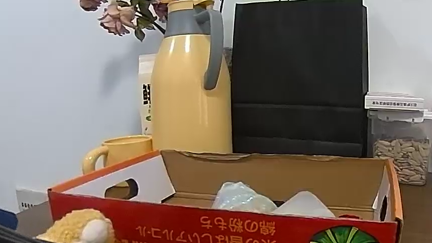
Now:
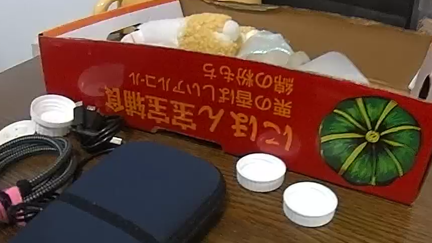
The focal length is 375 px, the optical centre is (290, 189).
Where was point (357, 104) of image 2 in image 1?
[327, 234]
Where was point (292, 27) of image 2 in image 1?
[263, 171]
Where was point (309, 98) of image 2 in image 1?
[289, 235]
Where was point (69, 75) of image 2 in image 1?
hidden
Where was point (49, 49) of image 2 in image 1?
[60, 204]
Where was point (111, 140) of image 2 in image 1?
out of view
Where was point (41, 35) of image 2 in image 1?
[50, 190]
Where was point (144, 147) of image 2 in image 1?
out of view
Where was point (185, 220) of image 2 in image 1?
out of view
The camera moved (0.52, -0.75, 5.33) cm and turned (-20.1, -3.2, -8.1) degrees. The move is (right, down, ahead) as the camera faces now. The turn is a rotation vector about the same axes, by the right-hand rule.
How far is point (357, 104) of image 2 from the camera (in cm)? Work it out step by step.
In image 1: (327, 234)
Lens distortion: small
With the camera's turn undone = (327, 234) rotated by (20.1, 3.2, 8.1) degrees = (352, 107)
Shift in x = 352 - 357 = -5 px, too small to triangulate
Estimated depth ~ 19.9 cm
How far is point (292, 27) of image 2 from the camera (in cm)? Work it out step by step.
In image 1: (263, 171)
Lens distortion: too large to triangulate
Estimated depth ~ 40.5 cm
